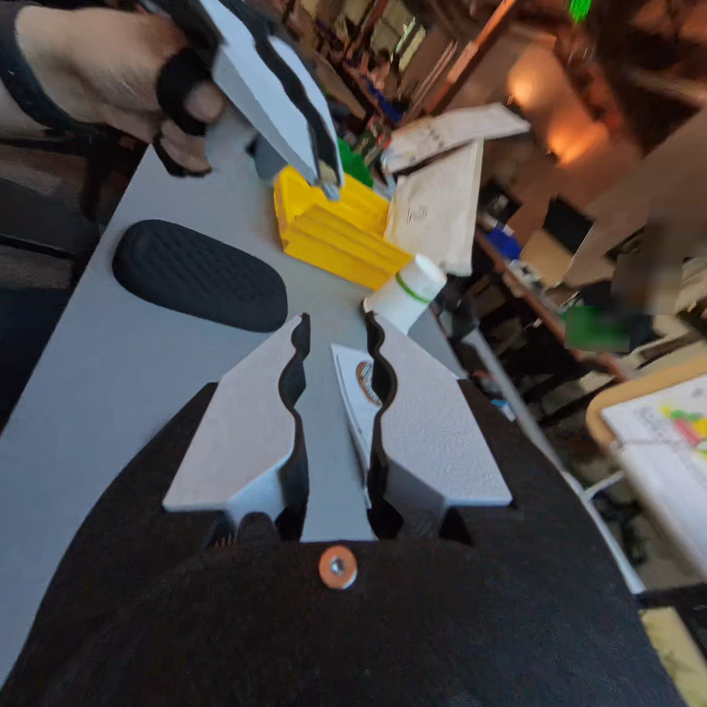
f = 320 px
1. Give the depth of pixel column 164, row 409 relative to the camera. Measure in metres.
0.255 metres
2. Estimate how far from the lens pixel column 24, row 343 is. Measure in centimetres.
28.9 centimetres
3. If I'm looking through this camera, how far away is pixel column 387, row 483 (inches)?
2.9 inches
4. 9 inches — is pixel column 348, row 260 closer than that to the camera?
no
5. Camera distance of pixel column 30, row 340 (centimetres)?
29.3 centimetres
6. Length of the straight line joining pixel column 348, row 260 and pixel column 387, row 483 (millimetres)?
500 millimetres
